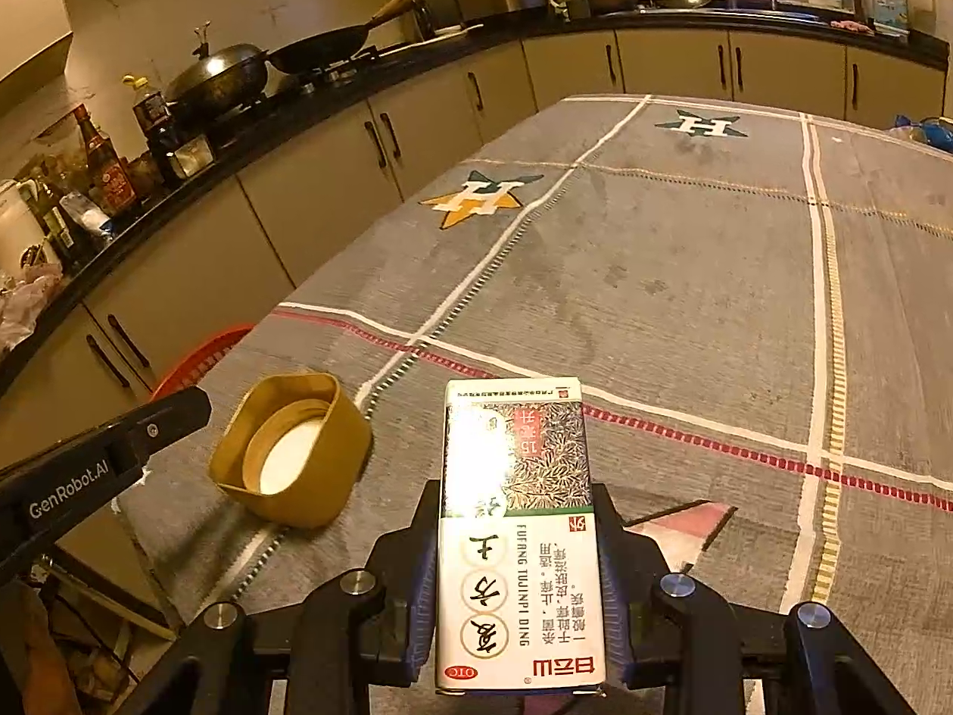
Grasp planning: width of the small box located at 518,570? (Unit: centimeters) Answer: 3.3cm
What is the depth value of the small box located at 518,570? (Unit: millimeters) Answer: 90mm
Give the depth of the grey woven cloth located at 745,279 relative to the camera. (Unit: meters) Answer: 0.236m
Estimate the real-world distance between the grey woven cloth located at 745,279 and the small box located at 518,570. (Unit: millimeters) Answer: 218mm
